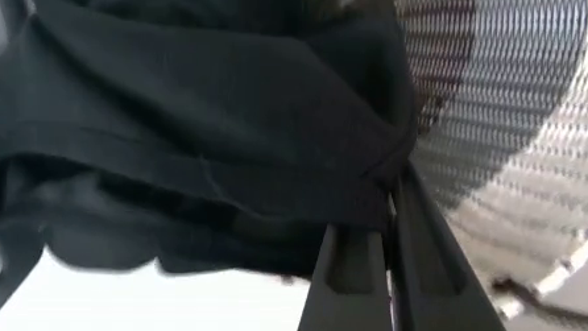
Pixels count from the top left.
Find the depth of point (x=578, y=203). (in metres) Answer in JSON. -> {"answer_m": 0.347}
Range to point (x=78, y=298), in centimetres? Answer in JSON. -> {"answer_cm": 62.6}
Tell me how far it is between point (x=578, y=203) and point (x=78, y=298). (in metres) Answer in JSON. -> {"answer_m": 0.635}
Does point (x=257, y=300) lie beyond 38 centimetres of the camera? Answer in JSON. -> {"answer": true}
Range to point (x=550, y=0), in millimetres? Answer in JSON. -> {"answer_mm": 481}
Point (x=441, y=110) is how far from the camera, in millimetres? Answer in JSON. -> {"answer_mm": 597}
